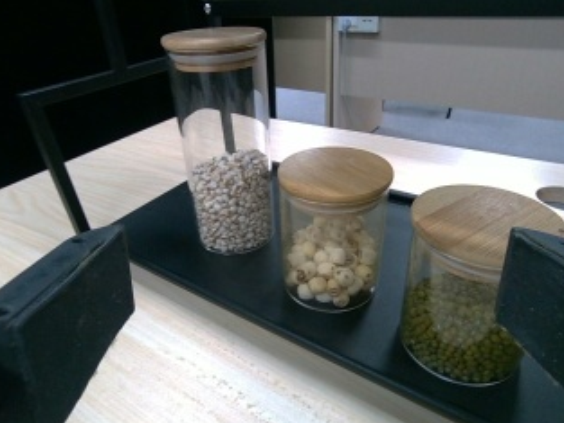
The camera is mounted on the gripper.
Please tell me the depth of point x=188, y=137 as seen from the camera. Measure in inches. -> 12.3 in.
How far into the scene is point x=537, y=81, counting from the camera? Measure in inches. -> 65.1 in.
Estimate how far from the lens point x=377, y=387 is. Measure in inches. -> 10.0 in.
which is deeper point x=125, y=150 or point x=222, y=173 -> Point x=125, y=150.
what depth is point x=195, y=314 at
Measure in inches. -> 12.3 in.
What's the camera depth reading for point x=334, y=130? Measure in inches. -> 25.9 in.
